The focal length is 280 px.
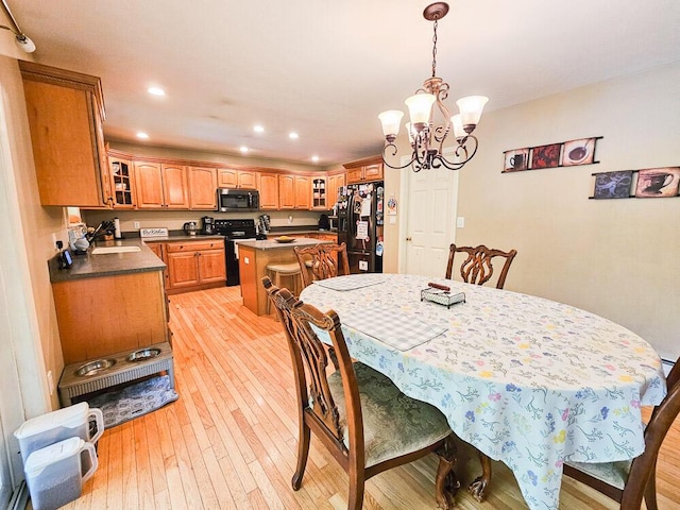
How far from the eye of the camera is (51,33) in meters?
1.75

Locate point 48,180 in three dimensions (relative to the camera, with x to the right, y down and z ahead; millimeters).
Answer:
(-1839, -472, 1794)

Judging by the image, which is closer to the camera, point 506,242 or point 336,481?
point 336,481

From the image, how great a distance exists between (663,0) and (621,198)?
1380 mm

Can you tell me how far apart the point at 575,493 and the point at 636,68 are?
2891mm

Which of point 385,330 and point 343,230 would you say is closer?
point 385,330

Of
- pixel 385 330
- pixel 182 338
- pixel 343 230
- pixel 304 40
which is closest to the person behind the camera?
pixel 385 330

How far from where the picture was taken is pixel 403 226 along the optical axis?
409 cm

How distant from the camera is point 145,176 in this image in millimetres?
4355

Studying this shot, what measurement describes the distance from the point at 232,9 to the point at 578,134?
113 inches

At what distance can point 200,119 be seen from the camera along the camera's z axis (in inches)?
131

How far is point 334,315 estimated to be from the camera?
0.80m

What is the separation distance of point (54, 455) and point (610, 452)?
6.81 ft

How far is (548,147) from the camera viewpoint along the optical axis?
269 cm

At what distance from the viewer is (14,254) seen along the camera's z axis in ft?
4.16

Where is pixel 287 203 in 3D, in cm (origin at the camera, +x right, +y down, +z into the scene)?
(-108, -106, 586)

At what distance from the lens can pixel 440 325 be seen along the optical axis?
49.9 inches

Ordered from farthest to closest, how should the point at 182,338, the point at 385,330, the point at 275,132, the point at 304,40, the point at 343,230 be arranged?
the point at 343,230
the point at 275,132
the point at 182,338
the point at 304,40
the point at 385,330

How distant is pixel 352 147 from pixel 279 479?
4.40 m

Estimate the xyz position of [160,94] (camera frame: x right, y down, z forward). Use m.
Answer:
(-1.64, -1.48, 2.61)

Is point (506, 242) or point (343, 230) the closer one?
point (506, 242)

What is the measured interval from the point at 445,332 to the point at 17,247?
194 cm

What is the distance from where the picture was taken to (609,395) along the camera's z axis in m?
0.81
